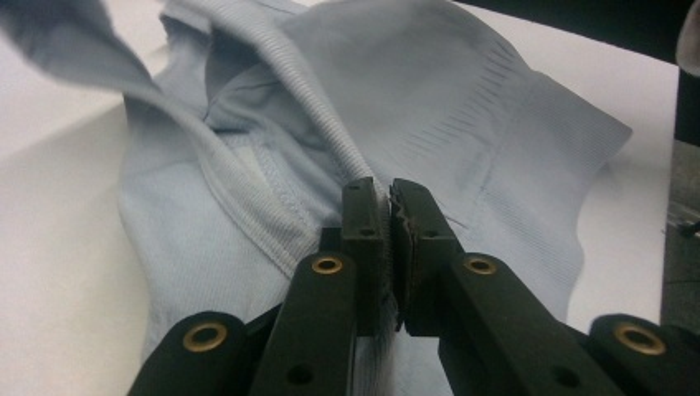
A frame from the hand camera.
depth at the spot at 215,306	13.5 centimeters
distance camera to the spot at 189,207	17.2 centimeters
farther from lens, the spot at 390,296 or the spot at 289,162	The spot at 289,162
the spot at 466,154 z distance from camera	19.8 centimeters
